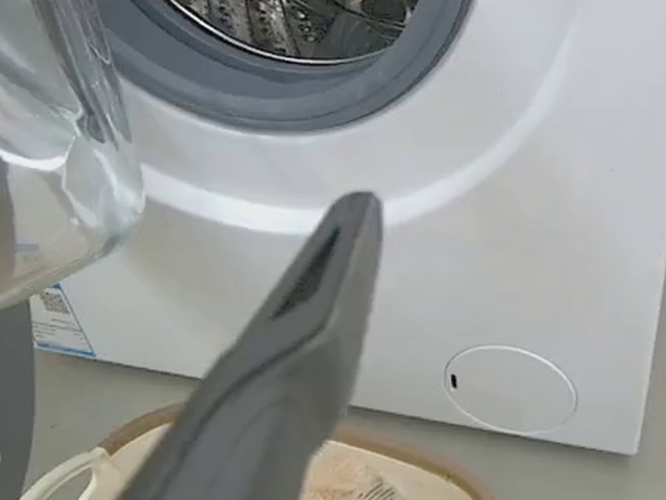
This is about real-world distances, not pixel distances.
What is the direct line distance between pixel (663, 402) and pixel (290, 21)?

Pixel (663, 402) and pixel (290, 21) sit about 57.3 centimeters from each other.

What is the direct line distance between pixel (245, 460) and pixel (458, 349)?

Pixel (245, 460) and pixel (458, 349) sit about 56.3 centimeters from each other.

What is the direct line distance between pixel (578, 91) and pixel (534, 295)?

Pixel (578, 91) and pixel (534, 295) sit about 17.8 centimeters from each other.

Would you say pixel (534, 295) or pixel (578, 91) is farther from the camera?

From the camera's viewpoint, the farther of pixel (534, 295) and pixel (578, 91) is pixel (534, 295).

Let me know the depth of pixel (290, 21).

The camera is separated from pixel (290, 21) by 87.7 centimeters.

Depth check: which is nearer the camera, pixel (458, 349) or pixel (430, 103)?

In the depth comparison of pixel (458, 349) and pixel (430, 103), the closer one is pixel (430, 103).

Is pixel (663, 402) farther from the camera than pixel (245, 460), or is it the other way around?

Comparing pixel (663, 402) with pixel (245, 460), the object at greater depth is pixel (663, 402).

